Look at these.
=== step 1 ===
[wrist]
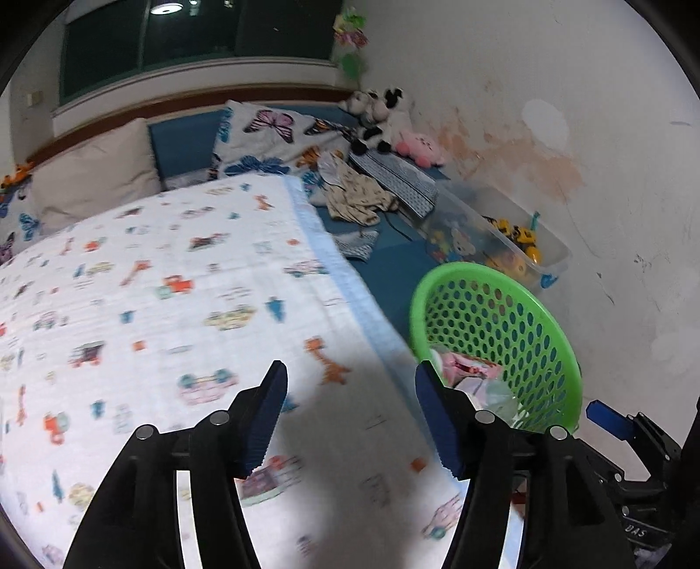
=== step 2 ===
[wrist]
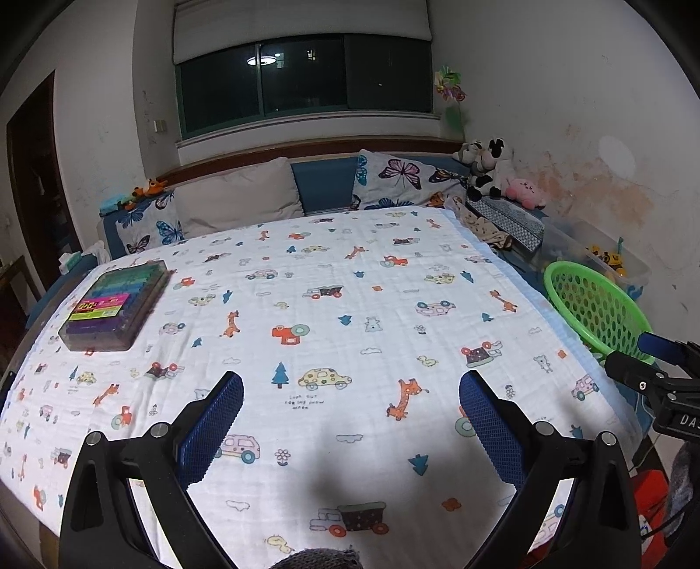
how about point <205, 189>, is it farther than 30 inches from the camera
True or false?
true
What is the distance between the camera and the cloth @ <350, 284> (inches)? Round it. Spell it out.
fifteen inches
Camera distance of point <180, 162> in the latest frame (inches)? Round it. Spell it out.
sixty-three inches
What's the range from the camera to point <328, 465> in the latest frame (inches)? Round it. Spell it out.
seven inches
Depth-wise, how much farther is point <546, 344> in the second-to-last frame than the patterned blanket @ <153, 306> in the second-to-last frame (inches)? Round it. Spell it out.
four inches
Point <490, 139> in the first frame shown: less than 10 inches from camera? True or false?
false
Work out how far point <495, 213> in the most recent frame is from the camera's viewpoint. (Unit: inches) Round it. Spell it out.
forty-five inches
